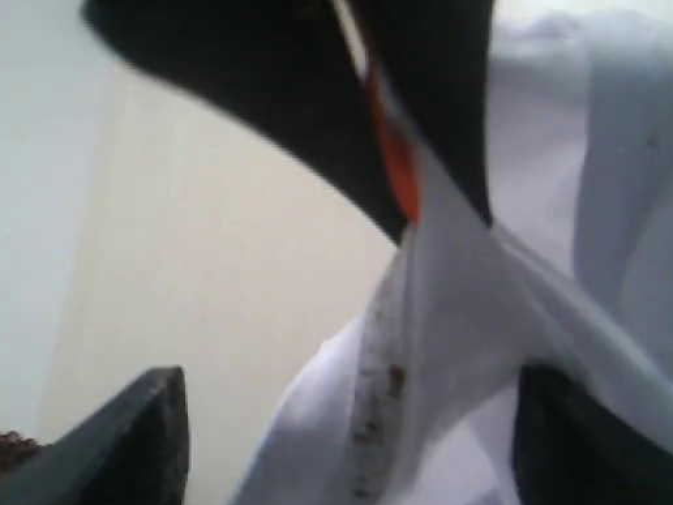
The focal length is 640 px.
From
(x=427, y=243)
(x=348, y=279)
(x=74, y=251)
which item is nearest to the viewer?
(x=427, y=243)

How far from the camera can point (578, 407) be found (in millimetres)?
97

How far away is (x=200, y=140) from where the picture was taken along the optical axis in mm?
671

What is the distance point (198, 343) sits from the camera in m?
0.54

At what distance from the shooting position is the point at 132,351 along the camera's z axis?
0.60 metres

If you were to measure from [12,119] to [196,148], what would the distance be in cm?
25.9

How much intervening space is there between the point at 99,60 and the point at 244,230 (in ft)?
1.65

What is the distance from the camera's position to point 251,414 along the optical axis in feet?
1.53

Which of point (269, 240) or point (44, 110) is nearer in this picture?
point (269, 240)

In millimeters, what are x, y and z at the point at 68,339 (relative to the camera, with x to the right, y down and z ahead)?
(-284, 93, 690)

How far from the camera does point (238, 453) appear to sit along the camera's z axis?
0.46 metres

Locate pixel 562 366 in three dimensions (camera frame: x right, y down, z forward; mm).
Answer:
(42, 21, 120)

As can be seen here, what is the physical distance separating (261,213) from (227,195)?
62mm

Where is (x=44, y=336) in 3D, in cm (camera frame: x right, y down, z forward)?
(-31.5, 9.0, 70.3)

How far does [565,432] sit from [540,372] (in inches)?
0.54

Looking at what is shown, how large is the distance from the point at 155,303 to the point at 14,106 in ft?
1.16

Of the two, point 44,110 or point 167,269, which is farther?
point 44,110

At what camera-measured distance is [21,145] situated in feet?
2.50

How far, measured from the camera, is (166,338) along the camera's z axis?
0.57 metres

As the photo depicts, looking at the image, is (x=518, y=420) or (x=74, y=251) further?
(x=74, y=251)

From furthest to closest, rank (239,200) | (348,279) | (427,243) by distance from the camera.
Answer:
(239,200)
(348,279)
(427,243)

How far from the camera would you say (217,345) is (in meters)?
0.52

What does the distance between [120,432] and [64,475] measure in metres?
0.01
